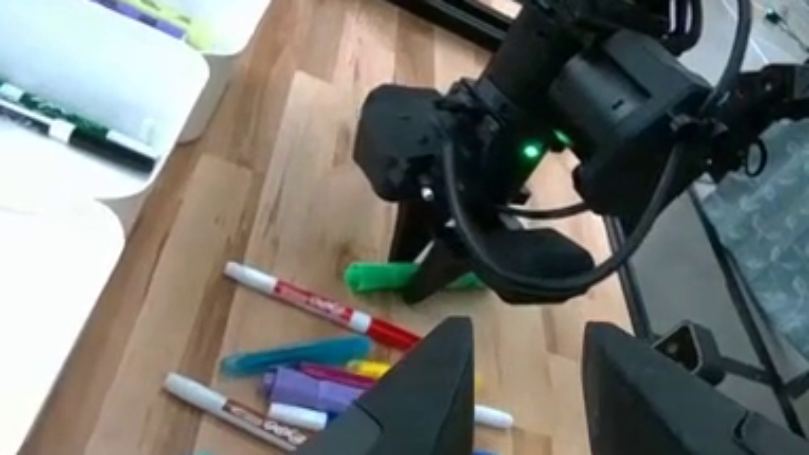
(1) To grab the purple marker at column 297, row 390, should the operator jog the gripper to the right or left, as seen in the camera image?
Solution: left
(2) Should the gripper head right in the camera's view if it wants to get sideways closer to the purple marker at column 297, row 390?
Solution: no
